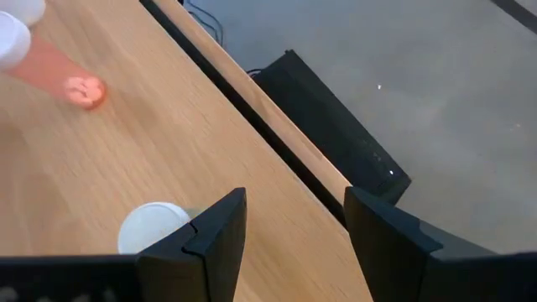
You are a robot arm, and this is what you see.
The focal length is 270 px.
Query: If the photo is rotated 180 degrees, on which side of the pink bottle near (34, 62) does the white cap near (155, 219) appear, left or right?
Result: left
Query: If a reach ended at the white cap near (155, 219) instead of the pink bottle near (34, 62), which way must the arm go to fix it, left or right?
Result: left
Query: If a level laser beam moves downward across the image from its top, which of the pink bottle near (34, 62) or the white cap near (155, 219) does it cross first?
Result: the pink bottle
